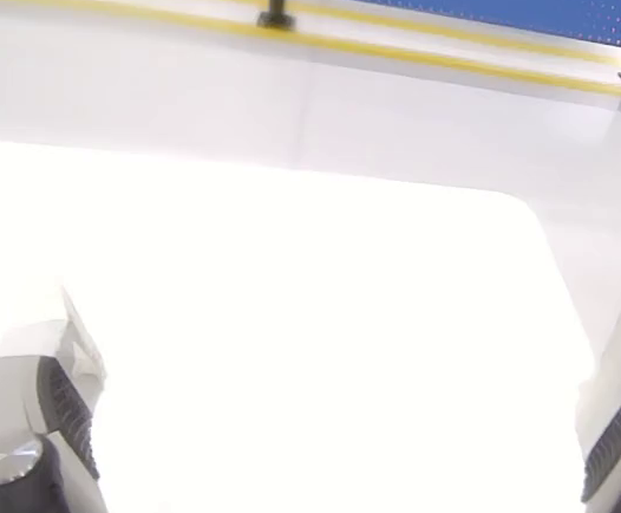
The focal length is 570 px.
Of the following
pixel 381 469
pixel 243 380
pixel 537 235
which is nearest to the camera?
pixel 381 469

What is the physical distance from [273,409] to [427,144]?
1.24m

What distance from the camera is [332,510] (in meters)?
0.28

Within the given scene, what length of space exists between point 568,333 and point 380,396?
14.2 centimetres

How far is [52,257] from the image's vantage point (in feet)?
1.25

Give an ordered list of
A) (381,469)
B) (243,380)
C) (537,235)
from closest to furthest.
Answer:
(381,469) < (243,380) < (537,235)

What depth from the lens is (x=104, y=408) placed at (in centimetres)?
30.9

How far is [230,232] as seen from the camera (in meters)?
0.41

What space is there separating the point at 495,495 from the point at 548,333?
124mm

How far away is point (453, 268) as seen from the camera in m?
0.40

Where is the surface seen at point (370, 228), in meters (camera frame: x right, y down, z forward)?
(0.044, -0.021, 0.422)

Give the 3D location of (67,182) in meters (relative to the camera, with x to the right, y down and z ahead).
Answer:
(-0.177, -0.054, 0.431)

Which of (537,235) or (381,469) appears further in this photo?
(537,235)

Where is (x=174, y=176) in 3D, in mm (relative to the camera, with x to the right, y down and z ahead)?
(-104, -61, 444)

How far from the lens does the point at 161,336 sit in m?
0.34

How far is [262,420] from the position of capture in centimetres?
30.9

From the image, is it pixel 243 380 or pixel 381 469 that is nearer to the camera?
pixel 381 469

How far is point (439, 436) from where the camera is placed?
308 mm

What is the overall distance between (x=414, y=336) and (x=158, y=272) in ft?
0.56

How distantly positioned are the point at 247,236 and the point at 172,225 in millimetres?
53

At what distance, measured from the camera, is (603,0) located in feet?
6.42

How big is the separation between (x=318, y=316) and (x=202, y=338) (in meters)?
0.07
